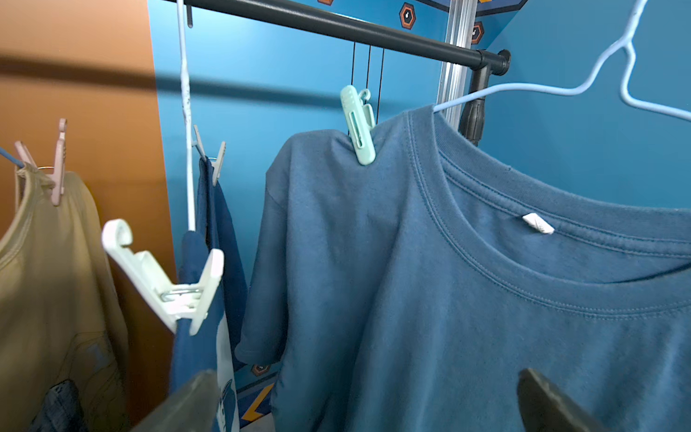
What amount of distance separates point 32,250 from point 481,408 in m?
0.356

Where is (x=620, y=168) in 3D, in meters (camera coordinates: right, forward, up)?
(0.464, 0.487, 0.076)

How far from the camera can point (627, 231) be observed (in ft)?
0.560

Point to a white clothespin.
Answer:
[165,279]

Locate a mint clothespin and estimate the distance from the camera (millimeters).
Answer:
(359, 129), 229 millimeters

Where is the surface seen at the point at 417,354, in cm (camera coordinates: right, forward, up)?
(5.4, 22.8, -9.5)

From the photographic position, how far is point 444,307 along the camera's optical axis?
0.218m

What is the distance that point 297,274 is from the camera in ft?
0.871

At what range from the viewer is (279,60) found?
51.6 centimetres

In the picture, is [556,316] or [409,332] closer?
[556,316]

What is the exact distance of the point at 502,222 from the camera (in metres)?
0.205

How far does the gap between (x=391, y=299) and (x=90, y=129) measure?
428 mm

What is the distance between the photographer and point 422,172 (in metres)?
0.215

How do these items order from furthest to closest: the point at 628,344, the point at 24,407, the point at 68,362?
the point at 68,362
the point at 24,407
the point at 628,344

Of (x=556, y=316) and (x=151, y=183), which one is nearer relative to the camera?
(x=556, y=316)

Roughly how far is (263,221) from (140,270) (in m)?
0.153

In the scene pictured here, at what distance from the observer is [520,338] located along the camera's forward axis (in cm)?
19.9

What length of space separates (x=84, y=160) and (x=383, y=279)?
1.376ft

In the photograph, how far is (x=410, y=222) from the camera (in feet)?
0.718
